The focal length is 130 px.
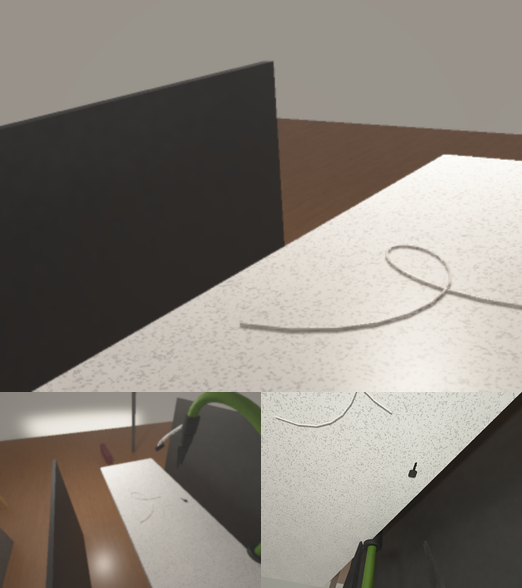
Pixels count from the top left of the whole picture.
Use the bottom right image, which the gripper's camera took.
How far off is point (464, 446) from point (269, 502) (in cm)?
66.5

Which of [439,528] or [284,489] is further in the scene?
[439,528]

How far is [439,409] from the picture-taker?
0.926 feet

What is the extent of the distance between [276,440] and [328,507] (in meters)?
0.25

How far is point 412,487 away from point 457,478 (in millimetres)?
275

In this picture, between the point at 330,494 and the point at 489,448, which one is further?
the point at 489,448

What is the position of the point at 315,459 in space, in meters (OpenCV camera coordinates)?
(-0.213, -0.086, 0.359)

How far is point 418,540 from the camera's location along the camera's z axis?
0.61m

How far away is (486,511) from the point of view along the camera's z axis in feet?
1.31

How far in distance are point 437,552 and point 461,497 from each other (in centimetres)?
23.0

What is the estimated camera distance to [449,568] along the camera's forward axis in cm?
42.4

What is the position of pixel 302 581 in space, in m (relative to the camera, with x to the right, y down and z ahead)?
(-0.683, 0.702, 0.992)

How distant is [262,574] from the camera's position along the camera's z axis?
35.84 inches

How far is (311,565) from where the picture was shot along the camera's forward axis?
2.631 ft

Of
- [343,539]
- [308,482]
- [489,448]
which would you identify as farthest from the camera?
[343,539]

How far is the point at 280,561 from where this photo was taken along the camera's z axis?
2.538ft

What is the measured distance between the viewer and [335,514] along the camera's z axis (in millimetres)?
503
